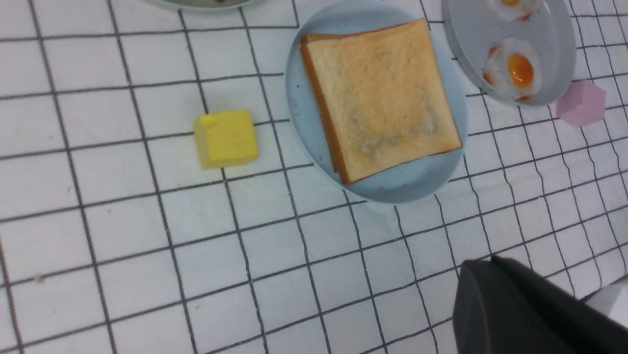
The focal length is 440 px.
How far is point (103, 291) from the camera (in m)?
0.283
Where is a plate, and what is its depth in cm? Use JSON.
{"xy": [402, 185], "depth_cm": 39.8}
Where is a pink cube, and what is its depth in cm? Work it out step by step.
Location: (581, 103)
Edges: (565, 93), (603, 117)
Apparent span = sqrt((603 - 565)^2 + (117 - 93)^2) = 45 px
Physical span: about 4.8 cm
Distance from the camera = focal length * physical span / apparent span = 440 * 4.8 / 45 = 46.9 cm
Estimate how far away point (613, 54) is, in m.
0.576
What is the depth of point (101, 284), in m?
0.284
